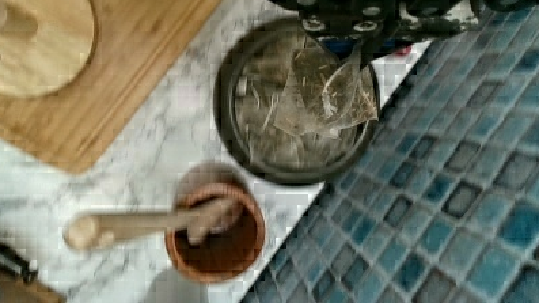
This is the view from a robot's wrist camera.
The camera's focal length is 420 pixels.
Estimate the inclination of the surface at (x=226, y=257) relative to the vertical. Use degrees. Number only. 0
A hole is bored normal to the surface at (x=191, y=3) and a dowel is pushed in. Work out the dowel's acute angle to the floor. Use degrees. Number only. 88
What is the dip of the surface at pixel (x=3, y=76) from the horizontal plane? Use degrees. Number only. 2
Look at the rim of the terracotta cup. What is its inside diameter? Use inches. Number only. 3.1
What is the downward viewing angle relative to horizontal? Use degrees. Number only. 78
